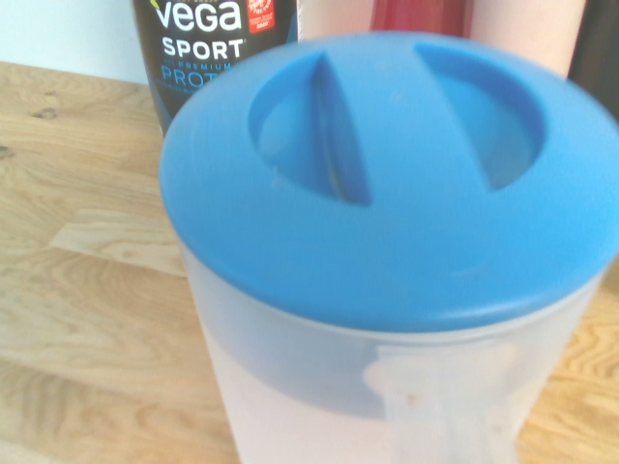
Is point column 600, row 65 or point column 18, row 196 the nearer one? Point column 600, row 65.
Is it the case that point column 256, row 49 lies farther from the camera than point column 40, row 420? (Y/N) Y.
depth from camera for point column 120, row 73
Answer in millimeters. About 656 millimetres.
